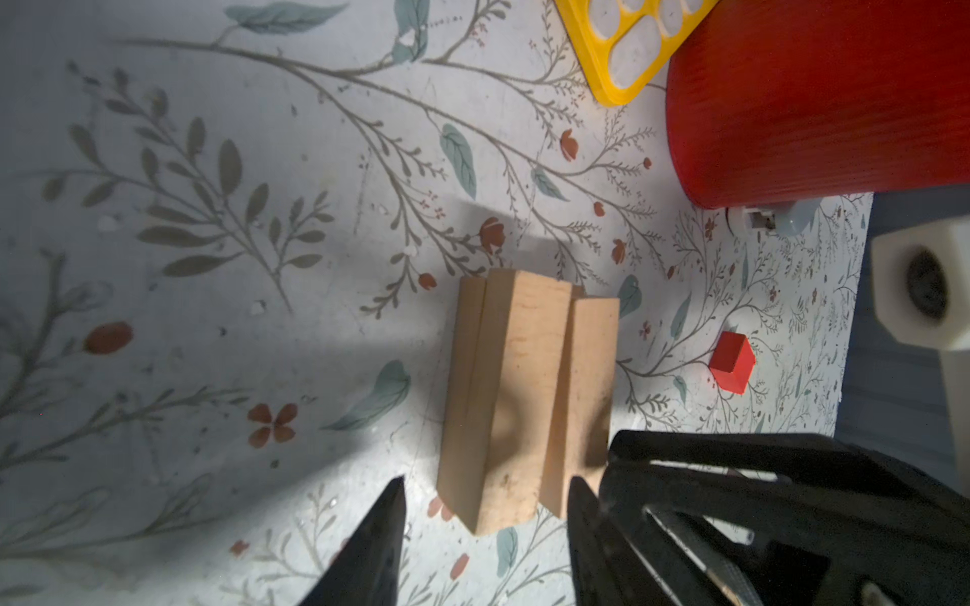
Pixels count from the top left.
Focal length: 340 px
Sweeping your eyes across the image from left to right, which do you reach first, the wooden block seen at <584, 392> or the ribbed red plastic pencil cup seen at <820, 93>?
The wooden block.
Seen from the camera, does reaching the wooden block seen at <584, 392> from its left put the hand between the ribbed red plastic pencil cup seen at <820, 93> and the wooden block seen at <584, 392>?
No.
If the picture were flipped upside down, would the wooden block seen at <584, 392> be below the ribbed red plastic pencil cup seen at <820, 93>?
No.
